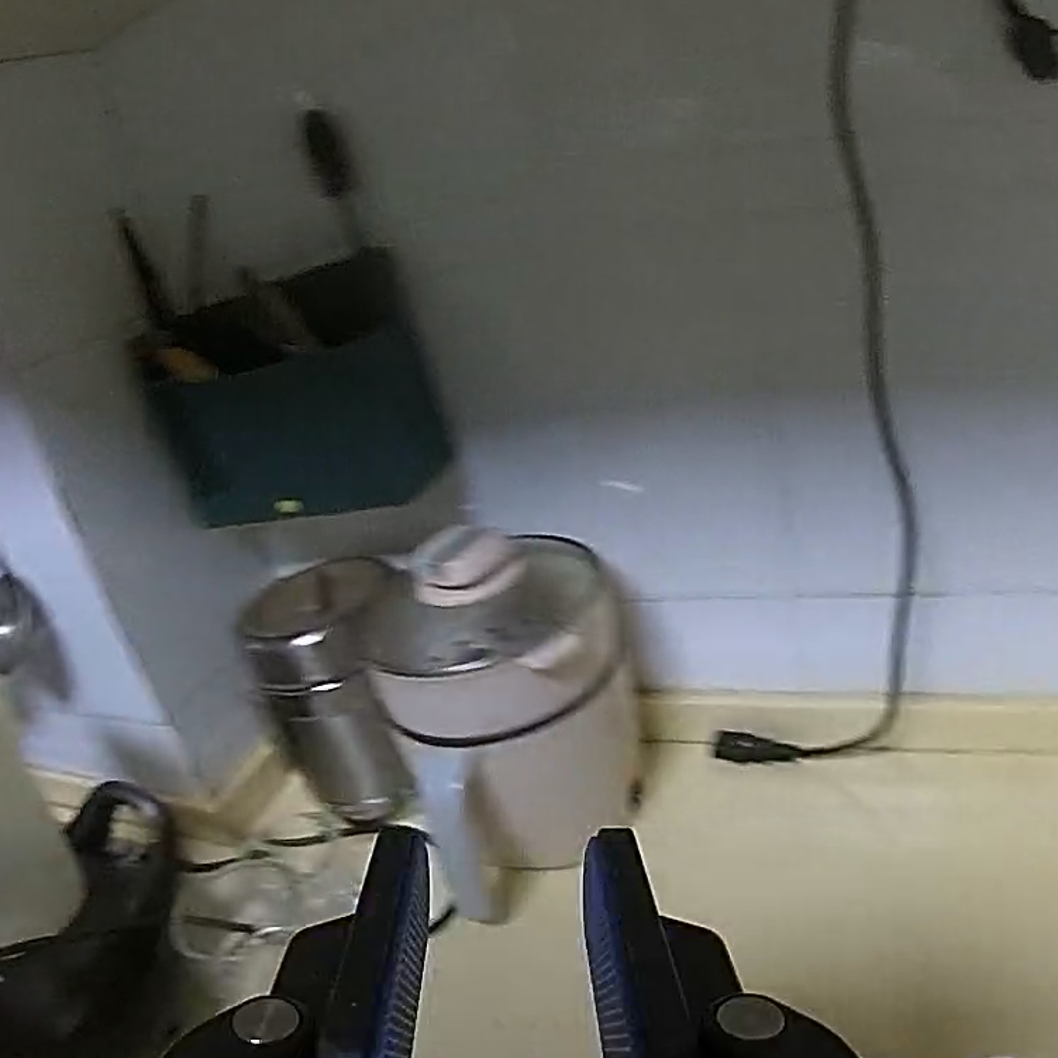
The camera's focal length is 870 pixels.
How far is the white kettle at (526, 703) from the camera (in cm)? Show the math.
Actual span: about 15.4 cm
Opposite edges: (405, 750), (628, 665)
Apparent span = sqrt((628 - 405)^2 + (750 - 665)^2) = 239 px
Distance from the camera = focal length * actual span / apparent span = 870 * 15.4 / 239 = 56.1 cm
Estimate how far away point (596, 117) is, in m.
0.46
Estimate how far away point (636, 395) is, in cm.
54.9
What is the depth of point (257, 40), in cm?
49.2
